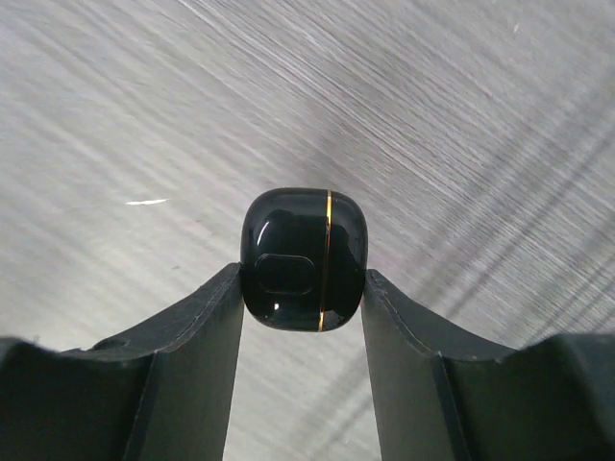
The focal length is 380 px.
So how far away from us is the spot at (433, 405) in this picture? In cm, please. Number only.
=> 6.1
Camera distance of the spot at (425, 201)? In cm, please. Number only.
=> 23.4
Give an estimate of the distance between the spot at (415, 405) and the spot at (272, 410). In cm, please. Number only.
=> 22.3
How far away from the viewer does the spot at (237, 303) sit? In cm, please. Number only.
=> 12.8
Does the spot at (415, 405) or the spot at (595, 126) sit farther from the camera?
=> spot at (595, 126)
